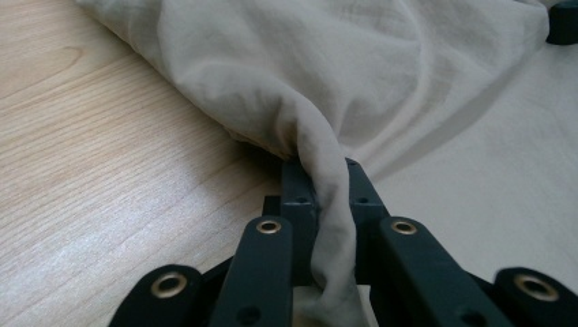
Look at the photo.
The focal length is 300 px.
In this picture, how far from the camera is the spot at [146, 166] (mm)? 127
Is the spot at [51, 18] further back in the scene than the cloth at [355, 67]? yes
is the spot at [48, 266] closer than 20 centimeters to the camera yes
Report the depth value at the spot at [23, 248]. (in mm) 104
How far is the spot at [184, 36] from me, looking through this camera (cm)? 10.1
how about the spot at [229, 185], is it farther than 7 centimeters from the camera yes
